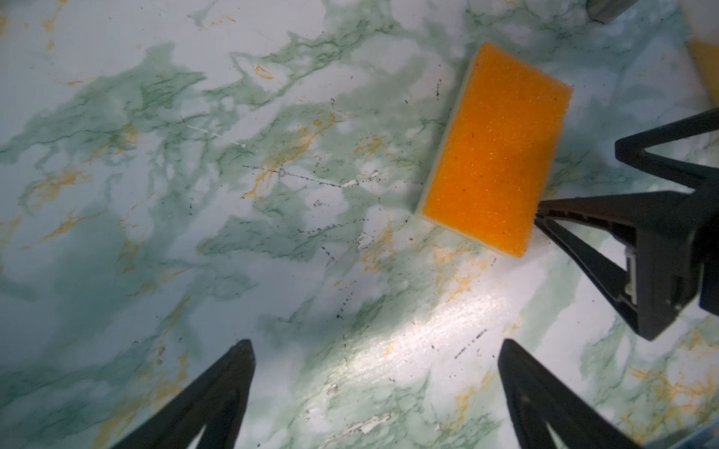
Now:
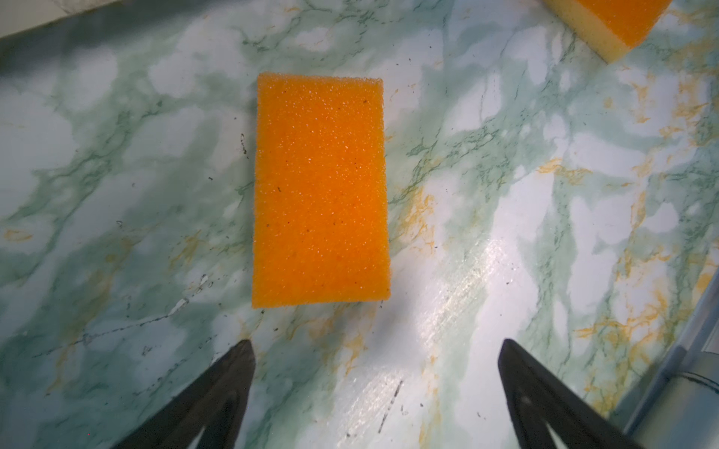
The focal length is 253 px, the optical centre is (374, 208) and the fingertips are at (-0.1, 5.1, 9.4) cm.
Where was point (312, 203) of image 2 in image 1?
[491, 158]
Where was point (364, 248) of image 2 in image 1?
[517, 211]
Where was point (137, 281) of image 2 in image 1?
[329, 150]
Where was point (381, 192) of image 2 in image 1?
[541, 175]
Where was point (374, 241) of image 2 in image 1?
[526, 210]
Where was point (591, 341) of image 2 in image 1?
[640, 383]
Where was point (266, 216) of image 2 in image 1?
[457, 150]
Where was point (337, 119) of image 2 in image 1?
[531, 103]
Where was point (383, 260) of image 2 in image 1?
[528, 227]
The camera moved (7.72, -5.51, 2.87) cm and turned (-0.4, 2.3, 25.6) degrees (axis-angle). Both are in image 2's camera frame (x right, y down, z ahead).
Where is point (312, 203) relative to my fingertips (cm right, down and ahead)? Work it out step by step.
In image 1: (491, 158)
Lens distortion: small
Corrected for the turn = (491, 158) rotated by (0.4, -2.3, -25.6) degrees = (447, 114)
Shift in x = 447 - 312 = 135 px
Pixels from centre = 447 - 374 = 73 px
Depth = (focal length * move right - pixels from centre * move ahead) / shift = (253 * 7.72 - 73 * 2.87) / 135 = (1953.16 - 209.51) / 135 = 1743.65 / 135 = 12.9 cm
Right of the camera = (x - centre x) * depth / focal length = (312 - 374) * 12.9 / 253 = -3.2 cm
Down from the camera = (y - centre y) * depth / focal length = (203 - 208) * 12.9 / 253 = -0.3 cm
Offset = (right, down, depth) - fingertips = (-3.2, -0.3, 12.9) - (-0.1, 5.1, 9.4) = (-3.1, -5.4, 3.5) cm
Is that point where the fingertips would close? no
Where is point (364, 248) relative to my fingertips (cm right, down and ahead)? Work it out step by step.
In image 1: (517, 211)
Lens distortion: small
Corrected for the turn = (517, 211) rotated by (0.4, -2.3, -25.6) degrees = (492, 151)
Shift in x = 492 - 364 = 128 px
Pixels from centre = 492 - 374 = 118 px
Depth = (focal length * move right - pixels from centre * move ahead) / shift = (253 * 7.72 - 118 * 2.87) / 128 = (1953.16 - 338.66) / 128 = 1614.5 / 128 = 12.6 cm
Right of the camera = (x - centre x) * depth / focal length = (364 - 374) * 12.6 / 253 = -0.5 cm
Down from the camera = (y - centre y) * depth / focal length = (248 - 208) * 12.6 / 253 = 2.0 cm
Offset = (right, down, depth) - fingertips = (-0.5, 2.0, 12.6) - (-0.1, 5.1, 9.4) = (-0.4, -3.1, 3.2) cm
Is that point where the fingertips would close? no
